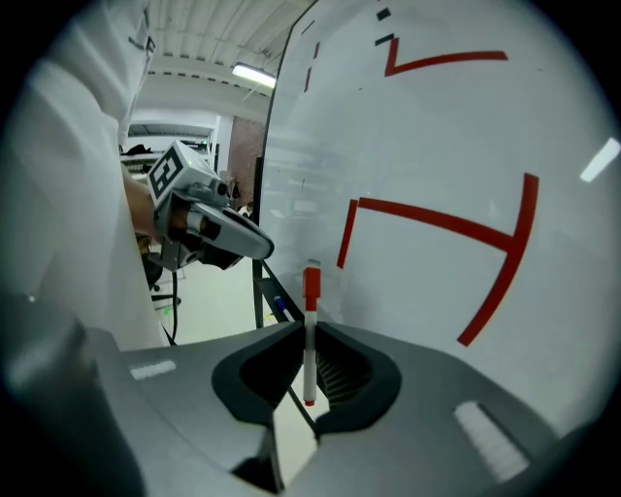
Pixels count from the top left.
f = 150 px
- Compute the depth of the whiteboard marker at (x=311, y=292) in camera coordinates. (in centimeters) A rough figure will do. Just the number.
= 12
- Please identify which of point (x=396, y=218) and point (x=235, y=182) is nearest the camera.
= point (x=396, y=218)
- Give an estimate of the distance between the whiteboard marker at (x=311, y=292) and point (x=235, y=182). (in centimeters) A rough figure will do. Just the number.
= 530
- Which one's further back, point (x=408, y=256) or point (x=330, y=315)?
= point (x=330, y=315)
- Tell me the distance from the camera to point (x=207, y=284). (in centimeters) A rough figure will do. Just the number.
= 126
